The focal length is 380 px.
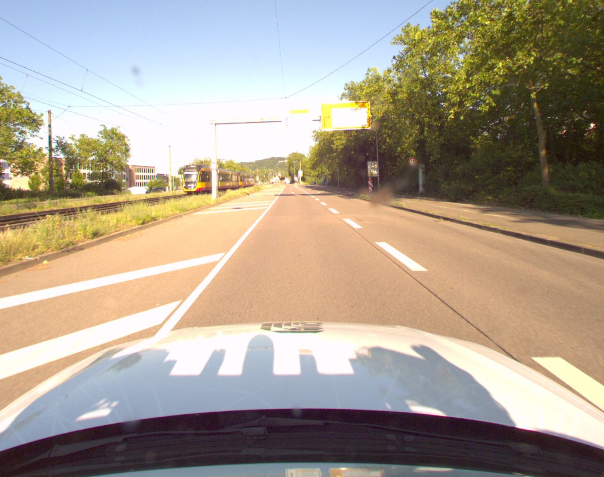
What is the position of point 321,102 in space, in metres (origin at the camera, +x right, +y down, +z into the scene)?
(1.45, -9.96, 27.24)

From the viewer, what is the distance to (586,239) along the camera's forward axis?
873cm

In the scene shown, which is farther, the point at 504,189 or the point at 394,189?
the point at 394,189

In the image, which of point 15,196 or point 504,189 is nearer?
point 504,189

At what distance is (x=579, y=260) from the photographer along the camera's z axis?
24.0ft

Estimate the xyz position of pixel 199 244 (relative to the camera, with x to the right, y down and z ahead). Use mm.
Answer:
(-2470, 137, 9155)

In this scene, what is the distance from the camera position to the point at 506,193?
703 inches

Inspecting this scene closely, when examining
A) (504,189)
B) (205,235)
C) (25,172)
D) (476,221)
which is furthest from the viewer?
(25,172)

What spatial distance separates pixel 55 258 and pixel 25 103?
144 feet

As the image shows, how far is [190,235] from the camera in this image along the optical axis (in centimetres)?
1079

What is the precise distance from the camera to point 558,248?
331 inches

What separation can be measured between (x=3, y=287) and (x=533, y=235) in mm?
10817

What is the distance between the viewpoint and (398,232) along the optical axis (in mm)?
11133

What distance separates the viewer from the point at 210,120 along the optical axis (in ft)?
90.8

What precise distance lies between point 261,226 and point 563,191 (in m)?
11.3

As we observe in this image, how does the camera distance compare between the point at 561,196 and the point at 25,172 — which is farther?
the point at 25,172

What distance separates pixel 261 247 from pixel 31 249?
467 cm

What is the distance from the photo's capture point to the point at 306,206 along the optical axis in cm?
2257

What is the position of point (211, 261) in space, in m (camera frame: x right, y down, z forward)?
(-1.73, 0.40, 7.32)

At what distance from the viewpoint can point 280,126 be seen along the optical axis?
90.3 ft

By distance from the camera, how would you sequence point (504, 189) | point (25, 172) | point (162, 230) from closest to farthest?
1. point (162, 230)
2. point (504, 189)
3. point (25, 172)

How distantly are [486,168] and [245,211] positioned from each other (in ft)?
43.1

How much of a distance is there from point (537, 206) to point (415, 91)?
1179cm
